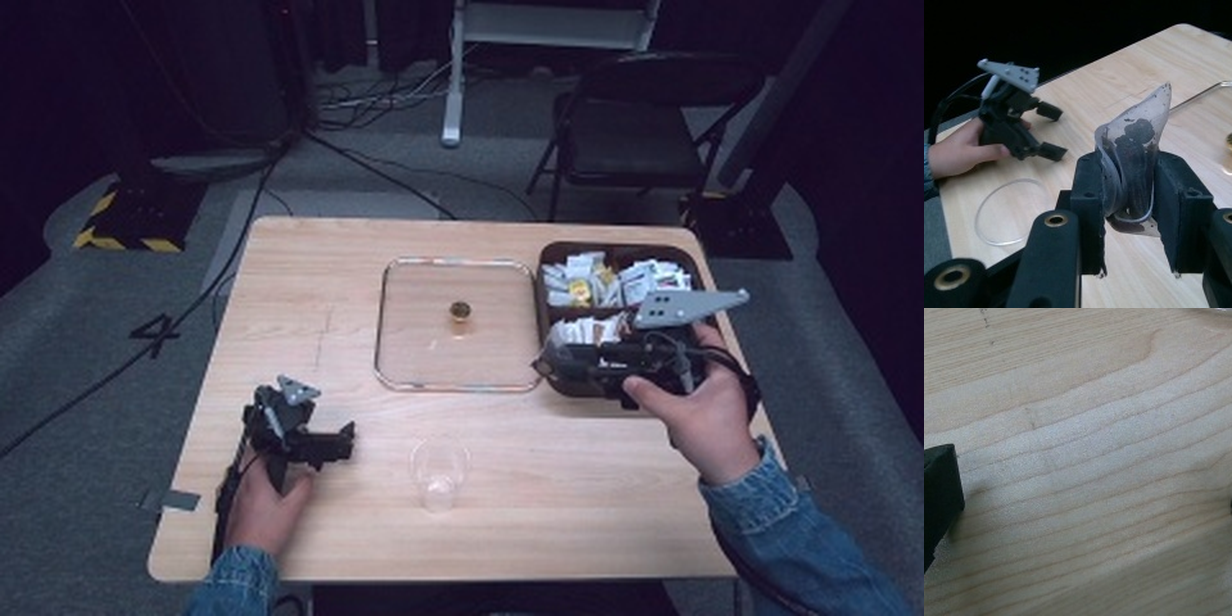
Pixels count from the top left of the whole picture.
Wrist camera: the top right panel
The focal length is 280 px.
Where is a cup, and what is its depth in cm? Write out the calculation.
Location: (1009, 212)
Edge pixels: (985, 243), (1036, 180)
Apparent size = sqrt((1036 - 985)^2 + (243 - 180)^2) = 81 px
True size: about 10.4 cm
Depth = focal length * true size / apparent size = 280 * 10.4 / 81 = 36.0 cm
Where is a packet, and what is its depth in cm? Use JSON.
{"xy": [1135, 138], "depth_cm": 10.1}
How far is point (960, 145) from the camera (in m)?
0.393
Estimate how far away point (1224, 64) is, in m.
0.518
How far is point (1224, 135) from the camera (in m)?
0.400
